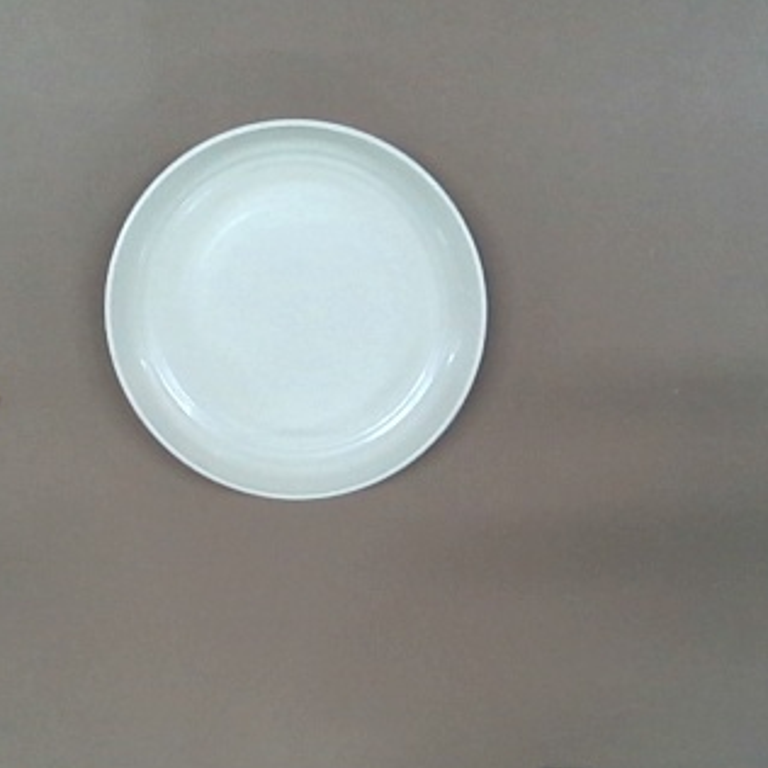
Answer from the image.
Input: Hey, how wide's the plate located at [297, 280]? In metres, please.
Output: 0.198 metres
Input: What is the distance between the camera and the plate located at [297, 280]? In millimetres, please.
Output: 504 millimetres
